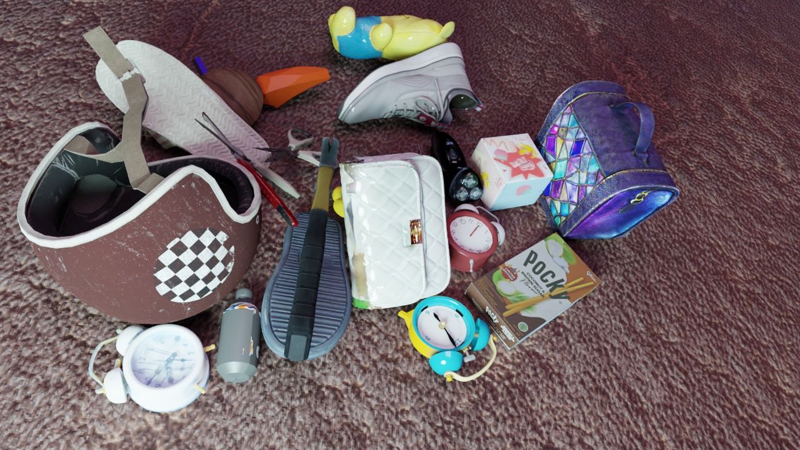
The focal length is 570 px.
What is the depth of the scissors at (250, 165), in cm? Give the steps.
Edge pixels: (202, 115), (298, 222)
Actual size across the line of sight ≈ 19.0 cm
Apparent size = √((298 − 202)² + (222 − 115)²) = 144 px
Distance from the camera = focal length × actual size ÷ apparent size = 570 × 19.0 ÷ 144 = 75.2 cm
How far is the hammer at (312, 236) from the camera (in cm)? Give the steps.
Edge pixels: (327, 138), (296, 360)
Actual size across the line of sight ≈ 26.4 cm
Apparent size = √((327 − 296)² + (360 − 138)²) = 224 px
Distance from the camera = focal length × actual size ÷ apparent size = 570 × 26.4 ÷ 224 = 67.2 cm
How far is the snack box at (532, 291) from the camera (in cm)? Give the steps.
Edge pixels: (486, 322), (579, 256)
Actual size across the line of sight ≈ 16.6 cm
Apparent size = √((579 − 486)² + (322 − 256)²) = 114 px
Distance from the camera = focal length × actual size ÷ apparent size = 570 × 16.6 ÷ 114 = 83.0 cm
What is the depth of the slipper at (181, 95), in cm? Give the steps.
Edge pixels: (119, 41), (267, 165)
Actual size across the line of sight ≈ 27.3 cm
Apparent size = √((267 − 119)² + (165 − 41)²) = 193 px
Distance from the camera = focal length × actual size ÷ apparent size = 570 × 27.3 ÷ 193 = 80.6 cm
